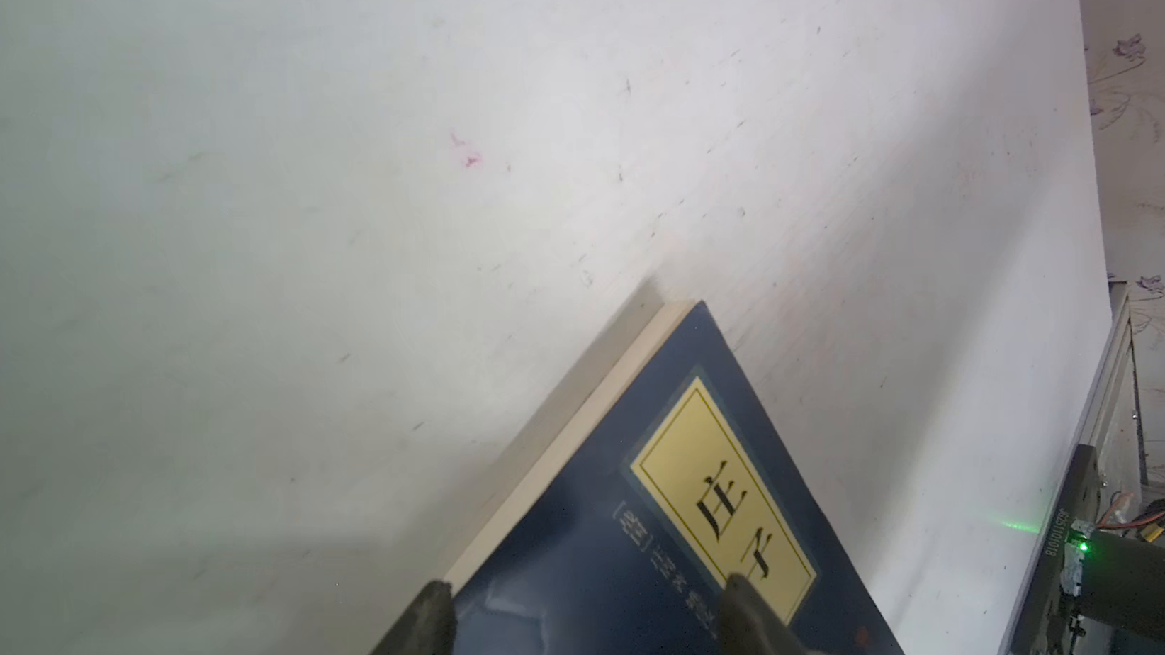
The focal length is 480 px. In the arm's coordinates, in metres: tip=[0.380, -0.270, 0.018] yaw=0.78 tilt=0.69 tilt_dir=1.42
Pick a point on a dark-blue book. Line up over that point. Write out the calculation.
Dark-blue book: at (579, 522)
Spot straight below the gripper: (559, 572)
Gap right in the image ≈ 0.006 m
Gap up in the image ≈ 0.009 m
Image right, in the arm's axes = (cos(yaw), sin(yaw)) = (cos(0.78), sin(0.78)) = (0.711, 0.703)
Image up, in the arm's axes = (-sin(yaw), cos(yaw)) = (-0.703, 0.711)
Move = gap right × image right + gap up × image up = 0.006 × (0.711, 0.703) + 0.009 × (-0.703, 0.711) = (-0.002, 0.011) m
Target = tip + move = (0.380, -0.270) + (-0.002, 0.011) = (0.378, -0.259) m
Length of the move = √((-0.002)² + 0.011²) = 0.011 m
Already lined up (within 0.02 m)? 0.011 < 0.02, so yes
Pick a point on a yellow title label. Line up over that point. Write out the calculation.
Yellow title label: at (721, 493)
Spot straight below the gripper: (559, 572)
Gap right in the image ≈ 0.051 m
Gap up in the image ≈ 0.006 m
Image right, in the arm's axes = (cos(yaw), sin(yaw)) = (cos(0.78), sin(0.78)) = (0.711, 0.703)
Image up, in the arm's axes = (-sin(yaw), cos(yaw)) = (-0.703, 0.711)
Move = gap right × image right + gap up × image up = 0.051 × (0.711, 0.703) + 0.006 × (-0.703, 0.711) = (0.032, 0.040) m
Target = tip + move = (0.380, -0.270) + (0.032, 0.040) = (0.412, -0.230) m
Length of the move = √(0.032² + 0.040²) = 0.051 m
Already lined up (within 0.02 m)? 0.051 ≥ 0.02, so no
